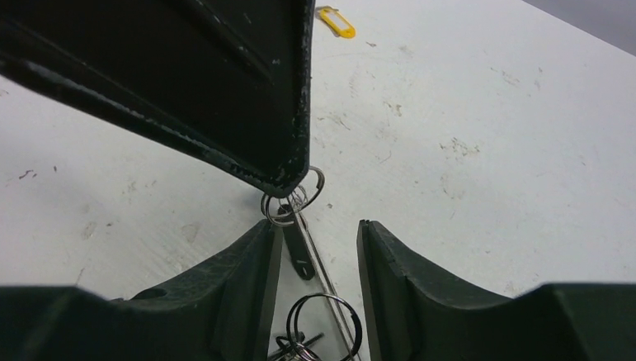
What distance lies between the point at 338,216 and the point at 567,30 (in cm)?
46.4

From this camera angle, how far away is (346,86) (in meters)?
0.337

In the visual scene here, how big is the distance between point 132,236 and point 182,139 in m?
0.179

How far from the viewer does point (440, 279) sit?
0.082m

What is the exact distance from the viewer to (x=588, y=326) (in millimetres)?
31

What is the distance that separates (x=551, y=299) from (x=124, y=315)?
44 mm

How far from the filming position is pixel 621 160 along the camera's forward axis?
13.41 inches

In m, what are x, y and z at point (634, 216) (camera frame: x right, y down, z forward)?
(0.275, 0.031, 0.300)

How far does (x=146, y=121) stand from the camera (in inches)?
2.56

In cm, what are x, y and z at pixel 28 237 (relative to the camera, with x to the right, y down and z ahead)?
(-17.0, 3.3, 21.2)

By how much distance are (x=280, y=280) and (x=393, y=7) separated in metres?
0.365

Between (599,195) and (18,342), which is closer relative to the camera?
(18,342)

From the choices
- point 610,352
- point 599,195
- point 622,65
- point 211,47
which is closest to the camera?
point 610,352

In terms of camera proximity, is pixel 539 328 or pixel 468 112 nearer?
pixel 539 328

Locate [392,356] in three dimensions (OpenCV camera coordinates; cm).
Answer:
(1.7, 4.0, 8.0)

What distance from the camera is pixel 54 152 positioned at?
248 mm

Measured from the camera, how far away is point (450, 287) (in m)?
0.075

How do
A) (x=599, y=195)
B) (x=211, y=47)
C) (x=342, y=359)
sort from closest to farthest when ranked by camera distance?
(x=211, y=47), (x=342, y=359), (x=599, y=195)

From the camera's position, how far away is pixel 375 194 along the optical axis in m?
0.270

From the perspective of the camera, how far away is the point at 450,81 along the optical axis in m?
0.368

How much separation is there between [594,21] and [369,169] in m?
0.480

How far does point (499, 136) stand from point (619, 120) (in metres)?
0.168

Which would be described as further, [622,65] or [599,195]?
[622,65]
